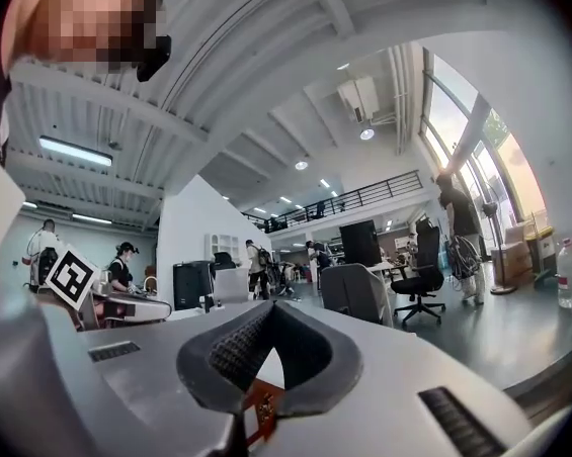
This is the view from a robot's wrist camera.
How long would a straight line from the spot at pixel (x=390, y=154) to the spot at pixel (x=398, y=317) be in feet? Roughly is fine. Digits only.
21
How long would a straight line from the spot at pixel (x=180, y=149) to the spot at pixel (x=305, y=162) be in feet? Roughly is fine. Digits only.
17
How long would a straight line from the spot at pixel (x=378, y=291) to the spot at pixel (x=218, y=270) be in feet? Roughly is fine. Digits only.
6
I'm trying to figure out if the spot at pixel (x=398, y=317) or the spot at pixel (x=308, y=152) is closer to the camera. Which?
spot at pixel (x=398, y=317)
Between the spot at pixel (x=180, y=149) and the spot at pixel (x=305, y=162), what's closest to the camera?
spot at pixel (x=180, y=149)
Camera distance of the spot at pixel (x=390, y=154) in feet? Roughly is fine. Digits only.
17
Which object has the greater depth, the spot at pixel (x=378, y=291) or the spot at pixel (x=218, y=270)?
spot at pixel (x=218, y=270)
